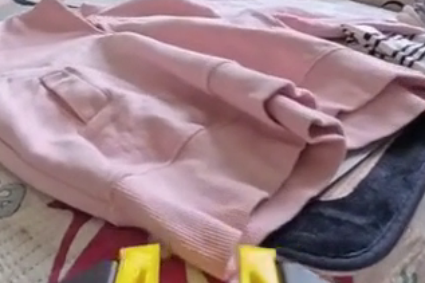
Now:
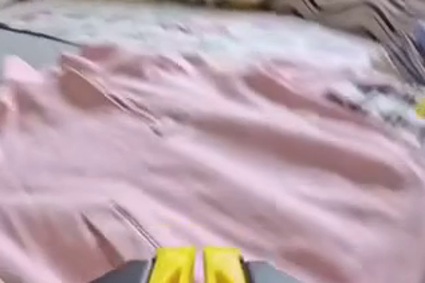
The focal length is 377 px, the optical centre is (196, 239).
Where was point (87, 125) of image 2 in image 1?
[88, 48]
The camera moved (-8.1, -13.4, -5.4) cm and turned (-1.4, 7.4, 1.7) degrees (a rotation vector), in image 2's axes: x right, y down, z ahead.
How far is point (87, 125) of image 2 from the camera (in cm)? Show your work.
Same point in image 1: (88, 48)
Lens distortion: too large to triangulate
Depth: about 57.0 cm
